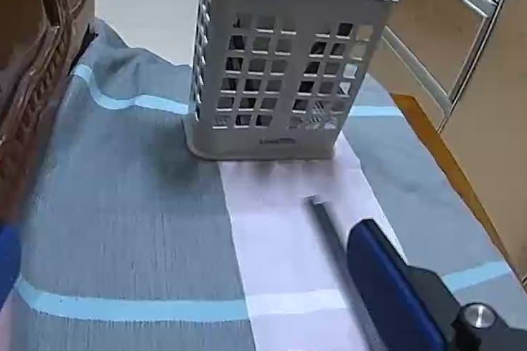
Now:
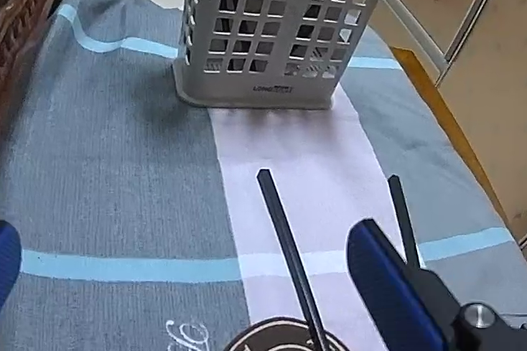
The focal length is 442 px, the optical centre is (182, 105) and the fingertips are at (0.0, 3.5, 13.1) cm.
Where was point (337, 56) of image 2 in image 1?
[337, 108]
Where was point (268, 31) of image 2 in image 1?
[271, 88]
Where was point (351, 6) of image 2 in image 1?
[349, 61]
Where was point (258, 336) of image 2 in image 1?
out of view
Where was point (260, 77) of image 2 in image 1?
[265, 131]
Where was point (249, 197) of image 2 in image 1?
[256, 242]
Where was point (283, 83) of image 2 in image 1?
[287, 136]
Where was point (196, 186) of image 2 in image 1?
[206, 233]
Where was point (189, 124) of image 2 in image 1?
[200, 176]
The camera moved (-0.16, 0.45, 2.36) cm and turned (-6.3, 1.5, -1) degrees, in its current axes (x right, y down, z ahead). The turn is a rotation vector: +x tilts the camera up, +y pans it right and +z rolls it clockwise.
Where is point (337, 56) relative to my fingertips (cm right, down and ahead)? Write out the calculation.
Same point in image 1: (337, 108)
Lens distortion: small
Corrected for the turn = (337, 108) rotated by (6.3, -1.5, 1) degrees = (325, 62)
Disparity in x = 325 - 337 = -12 px
Pixels from centre = 325 - 182 = 143 px
Depth = (focal length × move right - pixels from centre × move ahead) / disparity = (442 × (-0.16) - 143 × 2.36) / (-12) = (-70.72 - 337.48) / (-12) = -408.2 / (-12) = 34.0 cm
Right of the camera ≈ 12.5 cm
Down from the camera ≈ -4.0 cm
Offset = (right, down, depth) - fingertips = (12.5, -4.0, 34.0) - (0.0, 3.5, 13.1) = (12.5, -7.5, 20.9) cm
Would the fingertips close on that exact spot? no
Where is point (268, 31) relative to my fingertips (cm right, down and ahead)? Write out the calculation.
Same point in image 1: (271, 88)
Lens distortion: too large to triangulate
Depth ≈ 30.5 cm
Right of the camera ≈ 6.1 cm
Down from the camera ≈ -5.2 cm
Offset = (right, down, depth) - fingertips = (6.1, -5.2, 30.5) - (0.0, 3.5, 13.1) = (6.1, -8.7, 17.4) cm
Would the fingertips close on that exact spot? no
